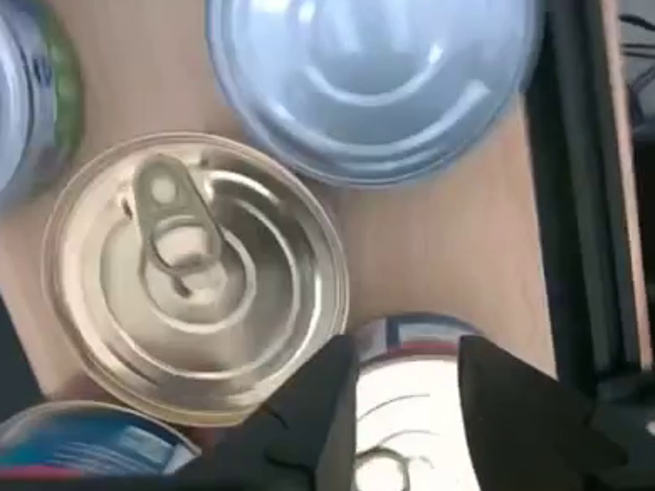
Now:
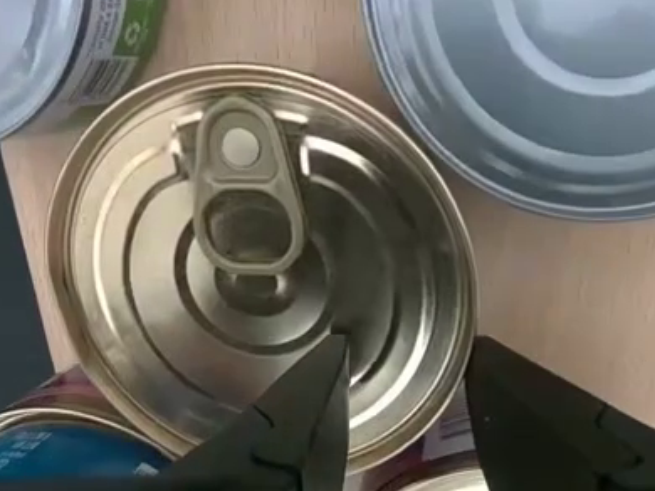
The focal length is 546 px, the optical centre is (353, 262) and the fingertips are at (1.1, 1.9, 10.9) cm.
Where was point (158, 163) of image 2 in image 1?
[110, 213]
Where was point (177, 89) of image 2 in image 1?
[114, 159]
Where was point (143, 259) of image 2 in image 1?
[116, 283]
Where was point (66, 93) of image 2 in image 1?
[23, 174]
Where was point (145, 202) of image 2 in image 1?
[108, 241]
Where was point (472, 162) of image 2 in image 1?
[318, 166]
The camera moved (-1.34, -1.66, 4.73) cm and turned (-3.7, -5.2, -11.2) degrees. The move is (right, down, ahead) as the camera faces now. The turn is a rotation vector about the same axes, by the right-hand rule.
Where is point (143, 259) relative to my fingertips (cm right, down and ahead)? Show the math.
Match in image 1: (116, 283)
Lens distortion: small
Without the rotation = (116, 283) rotated by (3.7, 5.2, 11.2) degrees = (176, 208)
Disparity in y = 208 - 259 = -51 px
Pixels from centre = 208 - 262 = -54 px
Depth = (focal length * move down - pixels from centre * move ahead) / disparity = (546 * (-1.66) - (-54) * 4.73) / (-51) = (-906.36 - (-255.42)) / (-51) = -650.94 / (-51) = 12.8 cm
Right of the camera = (x - centre x) * depth / focal length = (143 - 353) * 12.8 / 546 = -4.9 cm
Down from the camera = (y - centre y) * depth / focal length = (259 - 262) * 12.8 / 546 = -0.1 cm
From the fingertips = (right, down, depth) - fingertips = (-4.9, -0.1, 12.8) - (1.1, 1.9, 10.9) = (-6.0, -2.0, 1.9) cm
Between the fingers? no
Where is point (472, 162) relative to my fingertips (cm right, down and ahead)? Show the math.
Match in image 1: (318, 166)
Lens distortion: small
Without the rotation = (318, 166) rotated by (3.7, 5.2, 11.2) degrees = (390, 129)
Disparity in x = 390 - 472 = -82 px
Pixels from centre = 390 - 353 = 37 px
Depth = (focal length * move right - pixels from centre * move ahead) / disparity = (546 * (-1.34) - 37 * 4.73) / (-82) = (-731.64 - 175.01) / (-82) = -906.65 / (-82) = 11.1 cm
Right of the camera = (x - centre x) * depth / focal length = (472 - 353) * 11.1 / 546 = 2.4 cm
Down from the camera = (y - centre y) * depth / focal length = (162 - 262) * 11.1 / 546 = -2.0 cm
From the fingertips = (right, down, depth) - fingertips = (2.4, -2.0, 11.1) - (1.1, 1.9, 10.9) = (1.3, -3.9, 0.2) cm
Between the fingers? no
